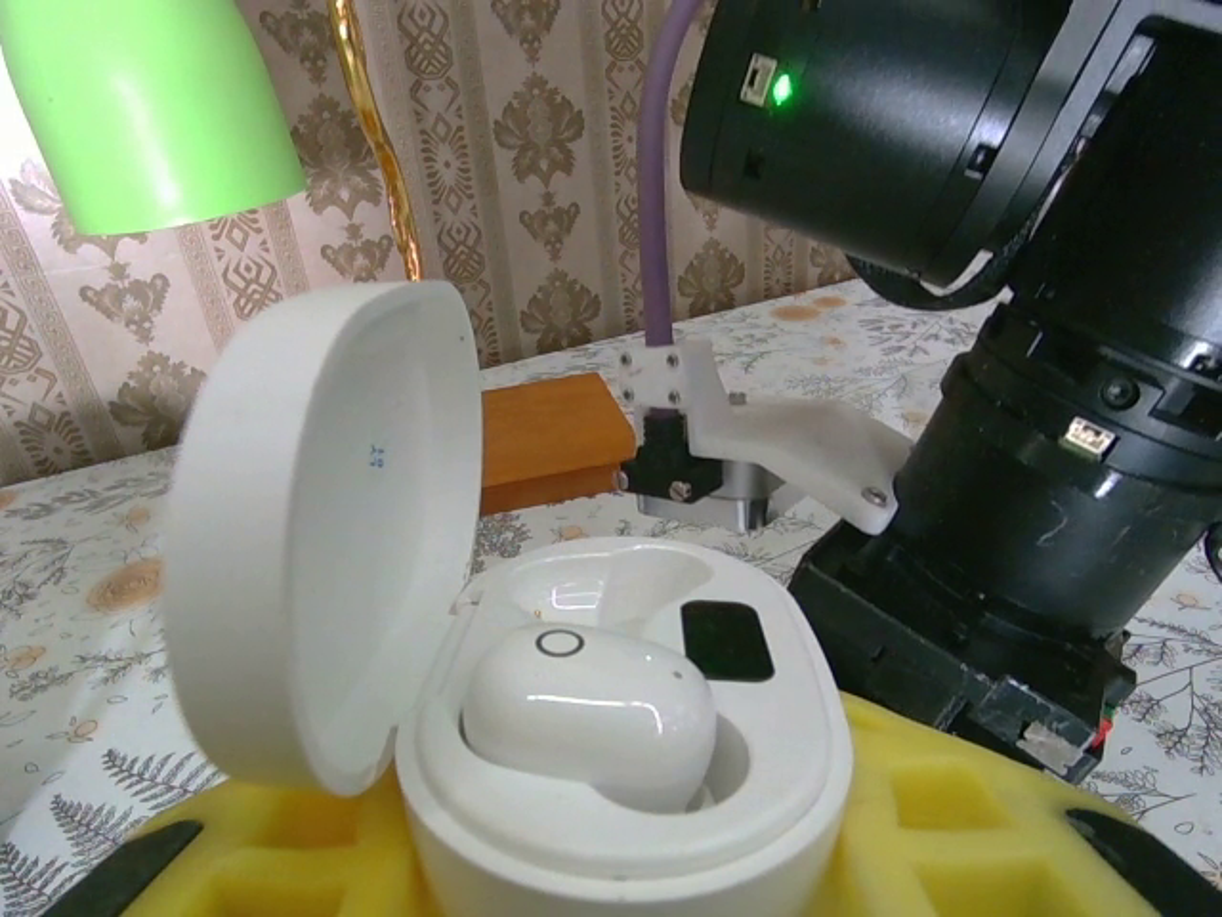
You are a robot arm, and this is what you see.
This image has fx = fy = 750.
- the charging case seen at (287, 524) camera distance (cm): 4.4
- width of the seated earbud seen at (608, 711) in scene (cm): 1.3
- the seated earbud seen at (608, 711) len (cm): 2.0
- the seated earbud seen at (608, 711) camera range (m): 0.057
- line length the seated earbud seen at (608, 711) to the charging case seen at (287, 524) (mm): 28
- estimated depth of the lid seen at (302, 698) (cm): 4.7
